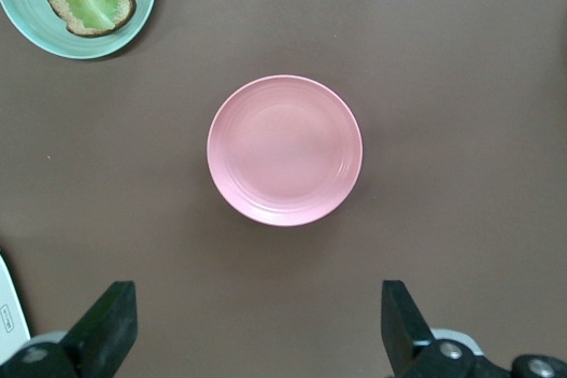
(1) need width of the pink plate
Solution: Approx. 19.6 cm
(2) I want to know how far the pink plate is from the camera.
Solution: Approx. 55.1 cm
